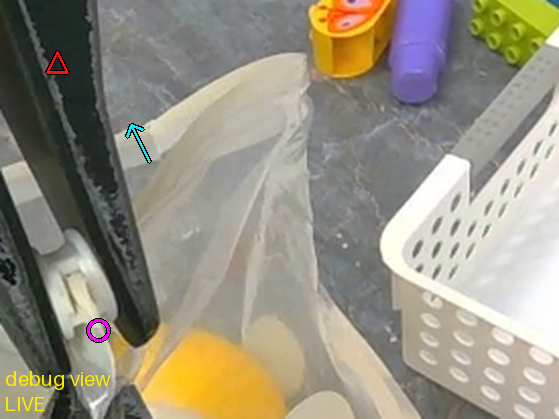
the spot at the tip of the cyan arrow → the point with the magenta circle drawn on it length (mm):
424
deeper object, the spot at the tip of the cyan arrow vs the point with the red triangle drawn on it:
spot at the tip of the cyan arrow
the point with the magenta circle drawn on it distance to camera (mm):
129
